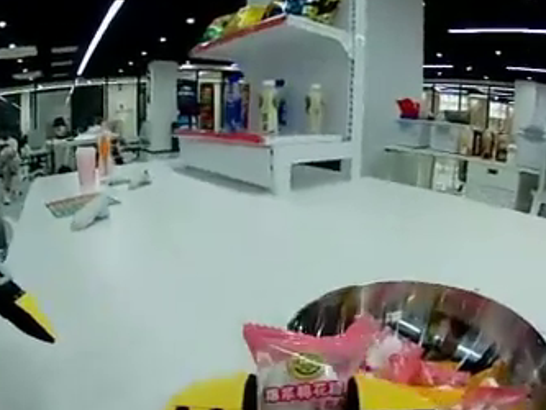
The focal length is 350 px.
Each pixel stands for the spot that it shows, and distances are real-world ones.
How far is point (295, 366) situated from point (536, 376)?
0.192 meters

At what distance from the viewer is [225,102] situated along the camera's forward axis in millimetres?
1230

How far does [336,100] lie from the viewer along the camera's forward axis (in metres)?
1.179

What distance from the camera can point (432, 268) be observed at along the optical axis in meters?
0.524

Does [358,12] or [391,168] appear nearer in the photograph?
[358,12]

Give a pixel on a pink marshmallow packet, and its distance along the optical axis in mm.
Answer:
(302, 392), 101 mm

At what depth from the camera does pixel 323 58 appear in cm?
117.1

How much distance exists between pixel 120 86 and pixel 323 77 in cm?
698.4

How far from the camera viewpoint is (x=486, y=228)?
2.287ft

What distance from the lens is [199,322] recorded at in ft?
1.299

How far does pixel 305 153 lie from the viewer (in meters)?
1.062

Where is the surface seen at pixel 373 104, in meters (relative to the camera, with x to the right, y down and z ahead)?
(0.854, -0.878, 2.820)

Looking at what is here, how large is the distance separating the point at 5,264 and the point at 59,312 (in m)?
0.265

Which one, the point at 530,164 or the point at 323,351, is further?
the point at 530,164

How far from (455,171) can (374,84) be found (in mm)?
1018

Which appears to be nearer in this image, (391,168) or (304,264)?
(304,264)

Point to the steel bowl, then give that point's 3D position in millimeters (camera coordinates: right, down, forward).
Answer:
(533, 356), at (187, 111, 181)

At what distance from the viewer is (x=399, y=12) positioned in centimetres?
287.1

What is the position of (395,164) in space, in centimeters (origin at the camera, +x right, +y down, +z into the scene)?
(112.2, -37.3, 302.2)
